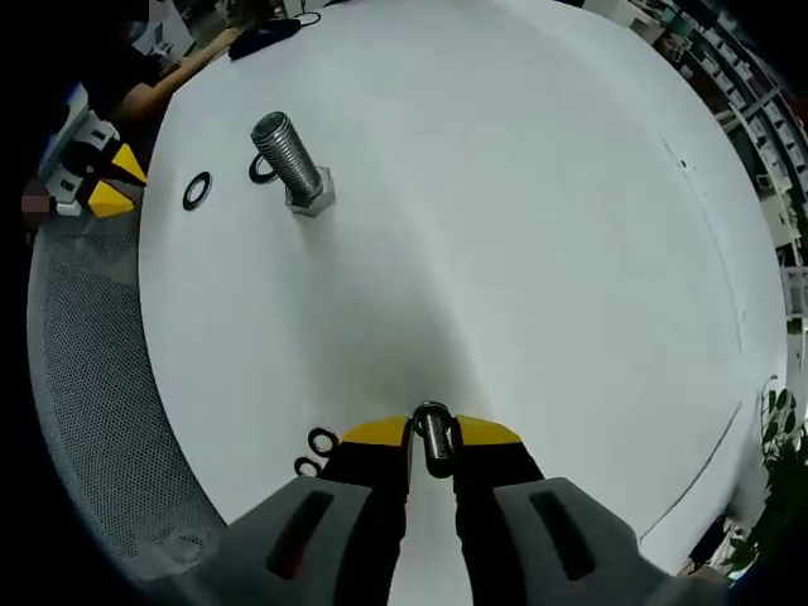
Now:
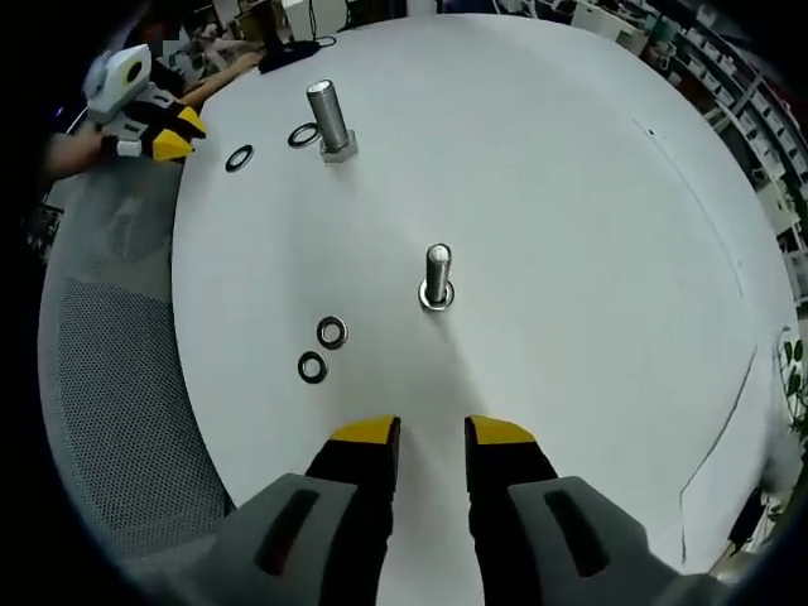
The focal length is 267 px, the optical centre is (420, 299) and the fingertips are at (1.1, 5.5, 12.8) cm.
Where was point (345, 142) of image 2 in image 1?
[317, 190]
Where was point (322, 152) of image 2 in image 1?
[288, 203]
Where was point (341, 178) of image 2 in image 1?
[316, 237]
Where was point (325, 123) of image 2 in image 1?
[287, 170]
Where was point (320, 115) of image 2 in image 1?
[278, 162]
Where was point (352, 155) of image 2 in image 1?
[329, 206]
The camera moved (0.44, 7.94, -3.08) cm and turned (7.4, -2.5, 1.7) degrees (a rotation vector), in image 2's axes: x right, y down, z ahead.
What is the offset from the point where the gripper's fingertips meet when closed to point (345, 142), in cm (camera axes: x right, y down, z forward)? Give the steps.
Same point in image 1: (317, 190)
Lens distortion: too large to triangulate
Estimated depth: about 17.5 cm
Right of the camera: about -5.8 cm
Down from the camera: about -12.3 cm
Offset = (right, down, depth) - fingertips = (-5.8, -12.3, 17.5) - (1.1, 5.5, 12.8) = (-6.9, -17.8, 4.7) cm
Between the fingers? no
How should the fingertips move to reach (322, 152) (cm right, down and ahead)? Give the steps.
Same point in image 1: (288, 203)
Lens distortion: too large to triangulate
Estimated depth: about 17.7 cm
Right of the camera: about -7.7 cm
Down from the camera: about -11.7 cm
Offset = (right, down, depth) - fingertips = (-7.7, -11.7, 17.7) - (1.1, 5.5, 12.8) = (-8.8, -17.2, 4.9) cm
Between the fingers? no
